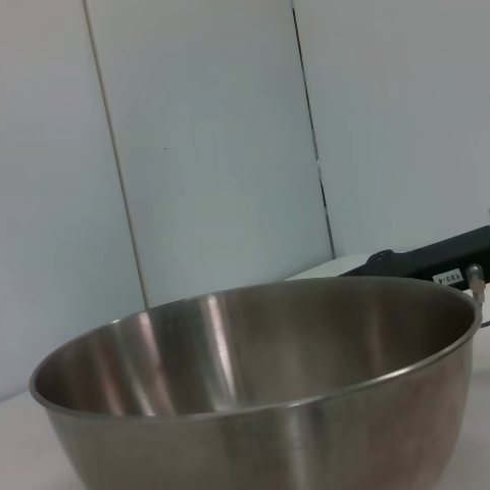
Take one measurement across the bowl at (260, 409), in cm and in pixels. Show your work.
Real span ≈ 16.3 cm
Edges: (41, 405), (469, 377)
Span in pixels = √((469 - 41)² + (405 - 377)²) = 429 px
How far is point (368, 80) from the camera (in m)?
0.809
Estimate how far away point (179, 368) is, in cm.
37.4
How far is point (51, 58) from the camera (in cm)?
60.3
